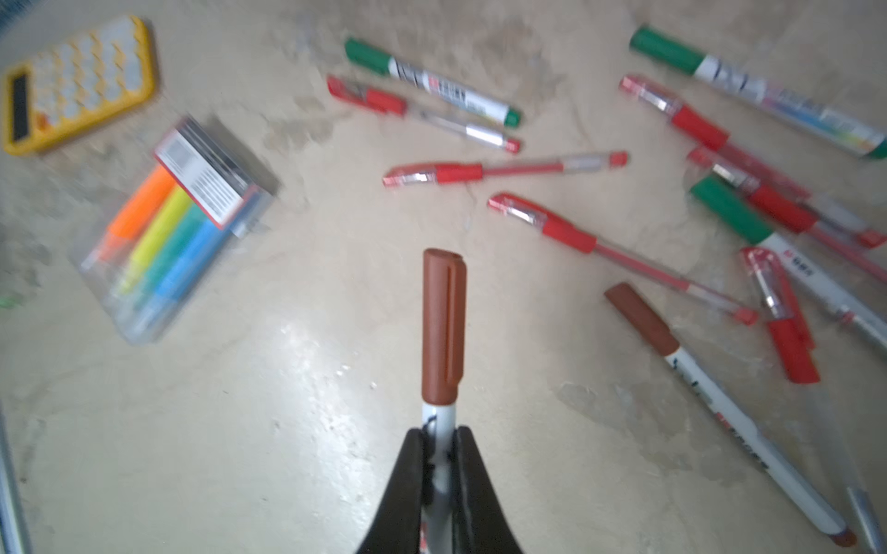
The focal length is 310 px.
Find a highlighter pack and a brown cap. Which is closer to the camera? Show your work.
Highlighter pack: at (143, 256), depth ≈ 22.6 cm
Brown cap: at (445, 266), depth ≈ 8.4 cm
Compare the depths: 8.4 < 22.6
Closer: brown cap
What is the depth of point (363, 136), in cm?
22.6
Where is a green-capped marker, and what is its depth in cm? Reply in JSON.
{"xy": [365, 54], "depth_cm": 22.6}
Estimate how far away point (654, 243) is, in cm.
18.0
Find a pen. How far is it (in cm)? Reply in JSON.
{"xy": [509, 204], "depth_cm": 19.2}
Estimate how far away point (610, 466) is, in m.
0.166
